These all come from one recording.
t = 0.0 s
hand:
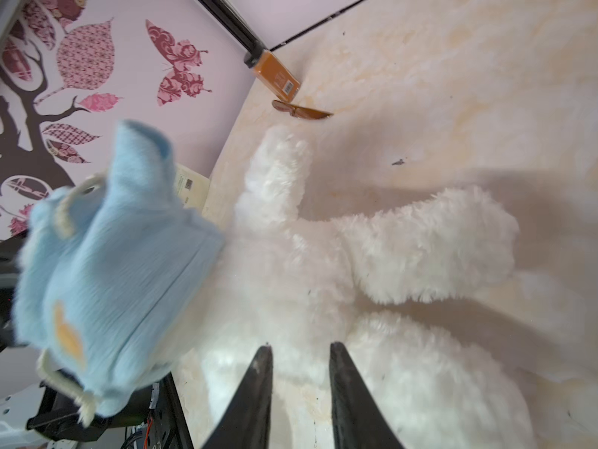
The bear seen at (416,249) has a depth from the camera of 154mm.
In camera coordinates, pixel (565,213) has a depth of 167mm.
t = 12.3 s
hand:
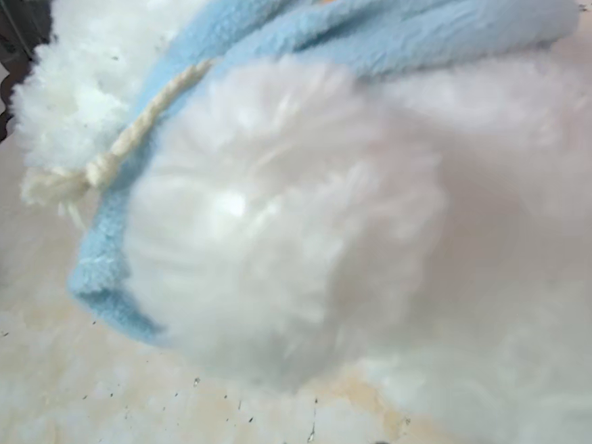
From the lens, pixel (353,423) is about 195mm away.
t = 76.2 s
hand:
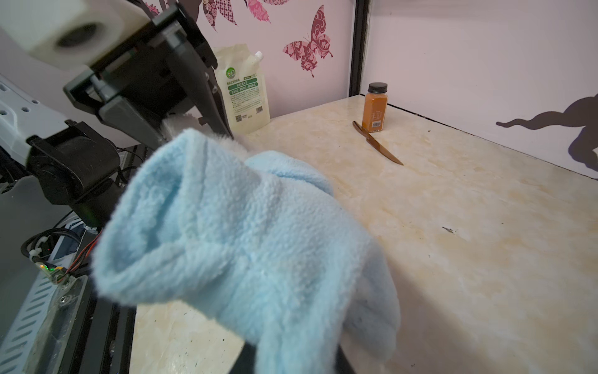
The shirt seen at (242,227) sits 61mm from the camera.
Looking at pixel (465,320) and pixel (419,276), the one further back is pixel (419,276).
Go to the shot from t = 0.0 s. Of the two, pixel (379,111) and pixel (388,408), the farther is pixel (379,111).
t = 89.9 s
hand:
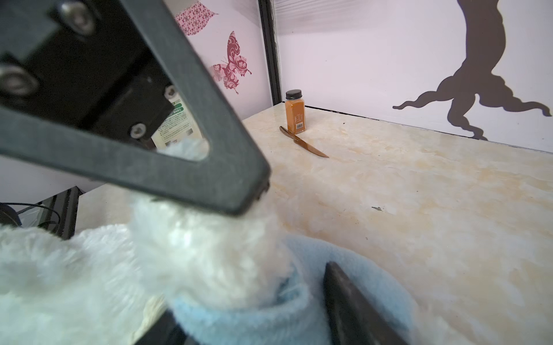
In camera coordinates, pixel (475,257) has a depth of 225mm.
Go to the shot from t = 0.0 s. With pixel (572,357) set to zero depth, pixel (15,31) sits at 317mm.
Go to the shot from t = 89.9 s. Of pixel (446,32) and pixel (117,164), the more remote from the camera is pixel (446,32).
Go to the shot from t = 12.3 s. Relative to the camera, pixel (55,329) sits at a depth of 332mm.
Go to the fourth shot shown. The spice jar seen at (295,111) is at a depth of 520mm.
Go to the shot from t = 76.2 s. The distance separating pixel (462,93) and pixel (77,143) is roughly 774mm.
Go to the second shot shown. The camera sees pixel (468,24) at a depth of 82mm.
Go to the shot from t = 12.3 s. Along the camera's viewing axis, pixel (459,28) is 82mm out.
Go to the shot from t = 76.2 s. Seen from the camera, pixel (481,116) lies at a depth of 502mm.
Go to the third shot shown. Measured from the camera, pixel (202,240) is 57mm away.
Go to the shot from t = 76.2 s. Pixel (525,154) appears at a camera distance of 445mm.
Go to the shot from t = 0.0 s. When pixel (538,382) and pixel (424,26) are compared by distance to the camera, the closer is pixel (538,382).
